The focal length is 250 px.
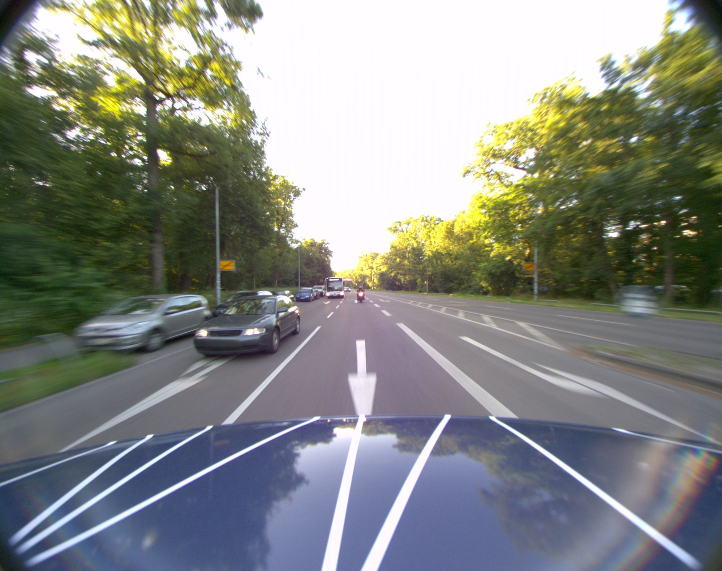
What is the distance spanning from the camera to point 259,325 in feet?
19.8

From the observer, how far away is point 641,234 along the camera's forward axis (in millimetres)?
16670

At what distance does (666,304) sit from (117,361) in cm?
2480

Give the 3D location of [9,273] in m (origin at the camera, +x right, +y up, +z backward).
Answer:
(-11.33, 0.49, -8.13)

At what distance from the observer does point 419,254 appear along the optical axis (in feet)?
161

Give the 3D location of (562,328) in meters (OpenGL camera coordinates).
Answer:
(7.13, -1.43, -9.02)

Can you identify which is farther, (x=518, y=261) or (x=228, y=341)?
(x=518, y=261)

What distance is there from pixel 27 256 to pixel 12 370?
5.72m

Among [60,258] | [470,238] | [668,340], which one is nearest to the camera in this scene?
[668,340]

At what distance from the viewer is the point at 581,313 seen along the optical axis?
13158 mm

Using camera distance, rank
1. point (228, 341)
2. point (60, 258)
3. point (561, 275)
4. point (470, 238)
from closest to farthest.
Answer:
point (228, 341)
point (60, 258)
point (561, 275)
point (470, 238)

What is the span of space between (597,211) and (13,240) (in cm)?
2466

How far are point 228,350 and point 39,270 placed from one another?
926cm

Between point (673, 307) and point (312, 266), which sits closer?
point (673, 307)

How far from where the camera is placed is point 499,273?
2778 centimetres

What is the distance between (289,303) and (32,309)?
25.0 ft

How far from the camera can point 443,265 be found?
132 feet

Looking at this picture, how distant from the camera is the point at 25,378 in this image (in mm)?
4697

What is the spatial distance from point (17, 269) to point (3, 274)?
0.44 meters

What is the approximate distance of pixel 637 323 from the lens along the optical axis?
4803mm

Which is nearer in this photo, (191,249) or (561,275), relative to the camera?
(191,249)

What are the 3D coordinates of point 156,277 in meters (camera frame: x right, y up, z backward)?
(-12.14, 0.63, -14.98)

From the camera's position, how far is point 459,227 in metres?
47.0
